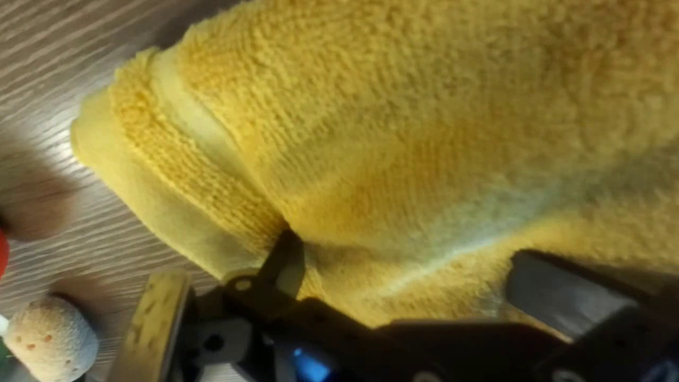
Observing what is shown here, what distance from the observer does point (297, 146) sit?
120 millimetres

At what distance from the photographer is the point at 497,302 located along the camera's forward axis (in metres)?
0.138

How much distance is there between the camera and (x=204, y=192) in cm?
13.0

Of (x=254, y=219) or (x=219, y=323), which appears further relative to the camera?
(x=254, y=219)

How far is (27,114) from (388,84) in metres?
0.141

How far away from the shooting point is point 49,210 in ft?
0.608

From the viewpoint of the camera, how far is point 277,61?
109mm

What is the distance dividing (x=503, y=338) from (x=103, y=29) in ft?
0.470

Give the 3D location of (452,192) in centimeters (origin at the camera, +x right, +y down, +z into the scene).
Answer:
(3.3, 0.0, 11.5)

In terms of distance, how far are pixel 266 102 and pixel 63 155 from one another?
104 millimetres

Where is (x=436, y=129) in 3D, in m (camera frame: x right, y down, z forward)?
(0.028, -0.018, 0.113)

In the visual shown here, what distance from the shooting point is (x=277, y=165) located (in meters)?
0.125

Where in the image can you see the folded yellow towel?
(372, 132)

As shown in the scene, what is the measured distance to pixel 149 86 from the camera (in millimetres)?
119

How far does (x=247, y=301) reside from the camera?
101 millimetres

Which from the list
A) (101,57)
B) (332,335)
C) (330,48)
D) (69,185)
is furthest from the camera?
(69,185)

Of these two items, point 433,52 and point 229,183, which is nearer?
point 433,52

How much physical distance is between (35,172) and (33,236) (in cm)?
5.2
